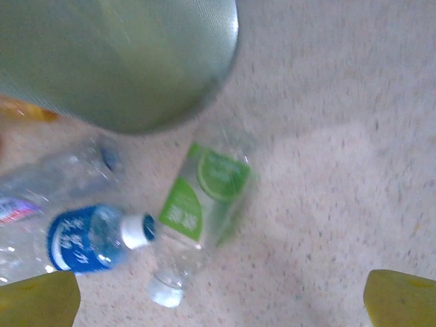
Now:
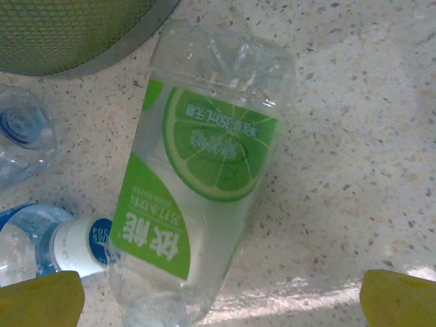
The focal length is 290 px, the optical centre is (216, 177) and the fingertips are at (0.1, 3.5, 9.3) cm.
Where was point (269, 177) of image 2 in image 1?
[246, 201]
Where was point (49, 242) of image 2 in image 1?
[118, 225]
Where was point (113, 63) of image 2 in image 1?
[165, 132]
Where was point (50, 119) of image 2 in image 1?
[120, 158]
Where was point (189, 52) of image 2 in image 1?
[212, 134]
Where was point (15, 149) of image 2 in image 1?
[106, 170]
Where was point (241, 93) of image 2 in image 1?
[234, 154]
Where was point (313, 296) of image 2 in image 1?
[266, 276]
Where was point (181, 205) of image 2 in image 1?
[200, 202]
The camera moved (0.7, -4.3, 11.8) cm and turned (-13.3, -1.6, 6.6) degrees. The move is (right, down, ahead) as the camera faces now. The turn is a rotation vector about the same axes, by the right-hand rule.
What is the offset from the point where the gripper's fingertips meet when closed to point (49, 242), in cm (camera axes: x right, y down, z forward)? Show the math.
Match in image 1: (118, 225)
Lens distortion: small
With the camera's turn undone = (118, 225) rotated by (13.3, 1.6, -6.6) degrees = (131, 167)
Disparity in x = 131 − 49 = 82 px
Pixels from centre = 131 − 216 = -85 px
Depth = (focal length × move right − pixels from centre × move ahead) / disparity = (290 × 0.7 − (-85) × 11.8) / 82 = (203 − (-1003)) / 82 = 1206 / 82 = 14.7 cm
Right of the camera = (x − centre x) × depth / focal length = (49 − 216) × 14.7 / 290 = -8.5 cm
Down from the camera = (y − centre y) × depth / focal length = (242 − 177) × 14.7 / 290 = 3.3 cm
From the fingertips = (right, down, depth) − fingertips = (-8.5, 3.3, 14.7) − (0.1, 3.5, 9.3) = (-8.6, -0.2, 5.4) cm
Between the fingers? no
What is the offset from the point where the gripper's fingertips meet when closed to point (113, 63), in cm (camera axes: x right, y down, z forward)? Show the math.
Match in image 1: (165, 132)
Lens distortion: small
With the camera's turn undone = (165, 132) rotated by (13.3, 1.6, -6.6) degrees = (161, 66)
Disparity in x = 161 − 113 = 48 px
Pixels from centre = 161 − 216 = -55 px
Depth = (focal length × move right − pixels from centre × move ahead) / disparity = (290 × 0.7 − (-55) × 11.8) / 48 = (203 − (-649)) / 48 = 852 / 48 = 17.8 cm
Right of the camera = (x − centre x) × depth / focal length = (113 − 216) × 17.8 / 290 = -6.3 cm
Down from the camera = (y − centre y) × depth / focal length = (63 − 177) × 17.8 / 290 = -7.0 cm
From the fingertips = (right, down, depth) − fingertips = (-6.3, -7.0, 17.8) − (0.1, 3.5, 9.3) = (-6.4, -10.5, 8.5) cm
Between the fingers? no
